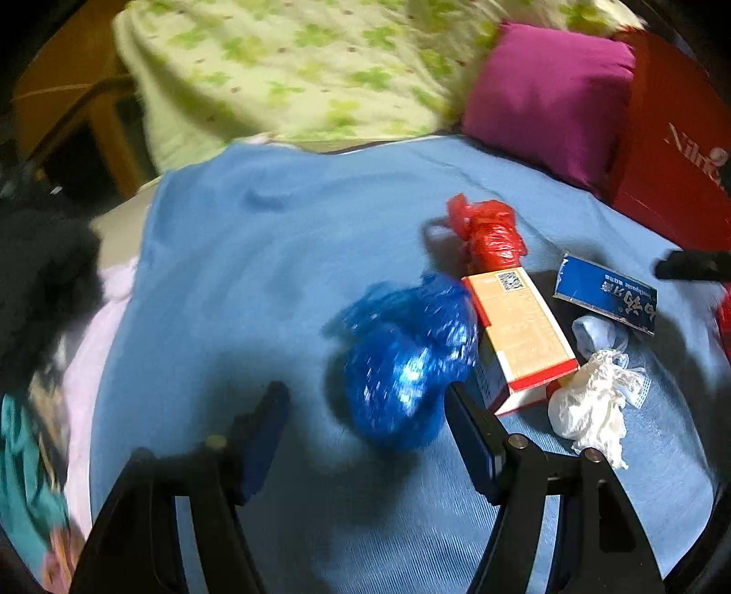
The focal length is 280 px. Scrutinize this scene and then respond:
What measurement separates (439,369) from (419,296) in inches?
1.53

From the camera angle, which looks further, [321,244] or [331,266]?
[321,244]

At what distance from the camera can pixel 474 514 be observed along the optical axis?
0.118 metres

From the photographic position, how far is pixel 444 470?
0.141 metres

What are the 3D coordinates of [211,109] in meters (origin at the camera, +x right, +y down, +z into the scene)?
(-0.405, -0.538, 0.510)

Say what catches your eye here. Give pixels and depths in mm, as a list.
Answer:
- pale blue scrap (594, 331): 139 mm
- blue knit blanket (256, 256): 298 mm

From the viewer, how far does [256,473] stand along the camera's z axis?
0.072 m

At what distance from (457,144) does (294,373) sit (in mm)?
564

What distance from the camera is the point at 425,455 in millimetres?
149

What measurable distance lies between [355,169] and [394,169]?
6.5 cm

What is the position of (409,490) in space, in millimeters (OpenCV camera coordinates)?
(26, 101, 135)

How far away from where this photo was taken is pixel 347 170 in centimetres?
41.6

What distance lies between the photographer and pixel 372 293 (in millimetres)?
167

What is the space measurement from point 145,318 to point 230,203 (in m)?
0.219

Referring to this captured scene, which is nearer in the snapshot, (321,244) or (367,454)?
(367,454)

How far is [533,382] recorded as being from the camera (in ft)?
0.389

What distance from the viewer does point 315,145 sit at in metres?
0.537

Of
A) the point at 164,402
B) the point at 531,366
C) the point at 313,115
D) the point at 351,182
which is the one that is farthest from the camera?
the point at 313,115
